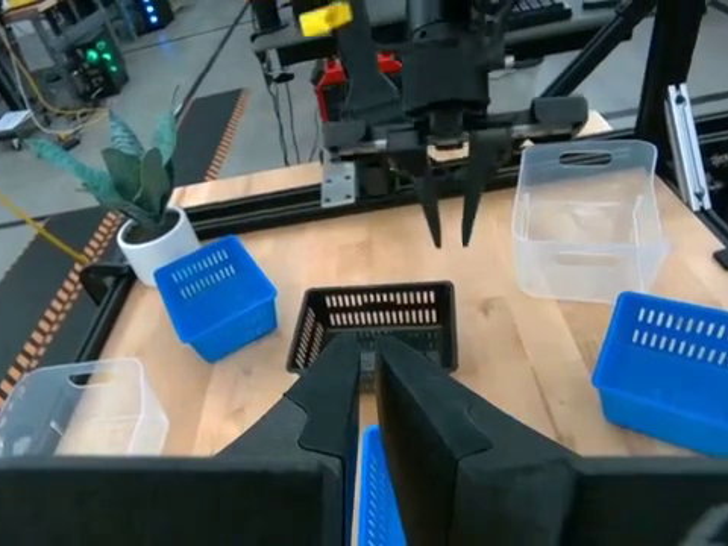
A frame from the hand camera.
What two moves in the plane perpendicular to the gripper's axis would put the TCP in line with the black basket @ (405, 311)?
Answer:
Right 7.7 centimeters, down 15.4 centimeters
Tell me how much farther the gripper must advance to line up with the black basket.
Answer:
37.8 centimeters
